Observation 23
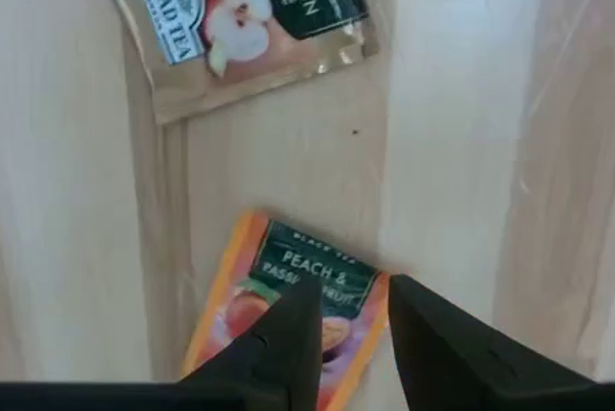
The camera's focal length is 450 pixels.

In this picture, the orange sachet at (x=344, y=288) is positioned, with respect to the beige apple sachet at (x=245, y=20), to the right.
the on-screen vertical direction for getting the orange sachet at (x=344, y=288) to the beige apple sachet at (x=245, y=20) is up
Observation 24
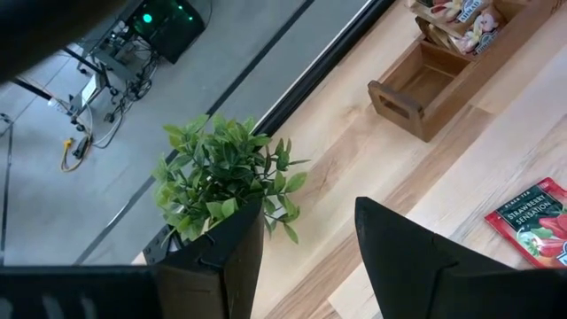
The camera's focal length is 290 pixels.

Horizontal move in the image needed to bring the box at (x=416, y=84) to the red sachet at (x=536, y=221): right.
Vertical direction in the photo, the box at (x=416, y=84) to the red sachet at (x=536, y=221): down.
